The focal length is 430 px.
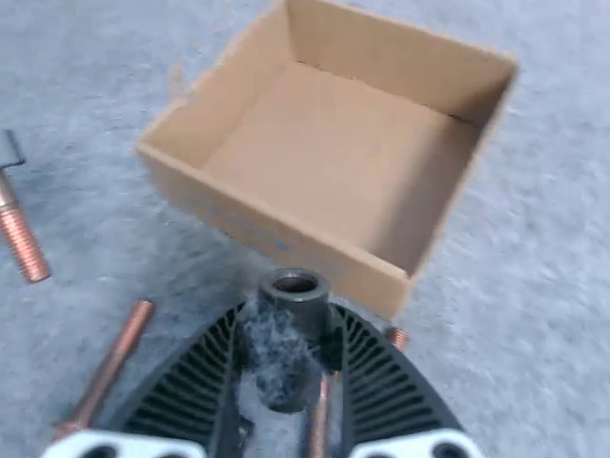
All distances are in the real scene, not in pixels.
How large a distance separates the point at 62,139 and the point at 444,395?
0.956 feet

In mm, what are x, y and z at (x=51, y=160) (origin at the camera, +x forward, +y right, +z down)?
(290, -177, -46)

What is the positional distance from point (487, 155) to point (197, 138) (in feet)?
0.588

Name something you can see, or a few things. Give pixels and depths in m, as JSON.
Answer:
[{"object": "black sleeve", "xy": [286, 330], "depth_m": 0.105}]

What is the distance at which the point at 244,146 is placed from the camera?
0.281m

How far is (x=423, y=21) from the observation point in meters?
0.338

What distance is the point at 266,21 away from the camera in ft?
0.891

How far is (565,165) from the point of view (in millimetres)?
263

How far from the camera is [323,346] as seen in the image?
112 mm

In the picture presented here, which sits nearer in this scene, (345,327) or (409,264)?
(345,327)

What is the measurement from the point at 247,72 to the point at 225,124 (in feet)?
0.116

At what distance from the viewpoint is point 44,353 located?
22.2cm

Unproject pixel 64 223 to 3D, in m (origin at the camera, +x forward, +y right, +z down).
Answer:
(0.263, -0.153, -0.003)

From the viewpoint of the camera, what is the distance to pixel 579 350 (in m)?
0.208

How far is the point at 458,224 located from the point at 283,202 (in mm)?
103

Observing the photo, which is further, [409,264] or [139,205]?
[139,205]

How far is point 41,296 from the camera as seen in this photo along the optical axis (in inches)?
9.38

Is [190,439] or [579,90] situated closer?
[190,439]
